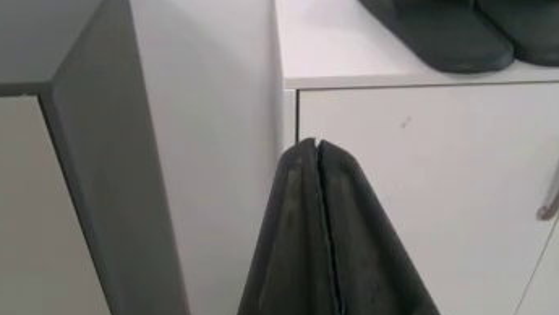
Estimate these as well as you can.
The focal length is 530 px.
The spot at pixel (469, 223) has a depth from the camera of 50.3 cm.
The spot at pixel (558, 91) lies at a distance from the black slippers near (475, 5) of about 10.9 cm.
The segment joining the spot at pixel (130, 245) and the spot at pixel (122, 275) has a length of 4.4 cm.
When the spot at pixel (203, 182) and the spot at pixel (558, 91) are compared by camera distance, the farther is the spot at pixel (203, 182).
Of the black slippers near (475, 5) and the spot at pixel (122, 275), the lower depth value goes to the black slippers near (475, 5).
The depth gap between the spot at pixel (292, 18) and the farther spot at pixel (130, 245) is 12.0 cm.
The spot at pixel (285, 64) and the spot at pixel (292, 18) sit about 9.6 cm from each other.
Seen from the camera, the spot at pixel (285, 64) lies at a depth of 42.0 cm.
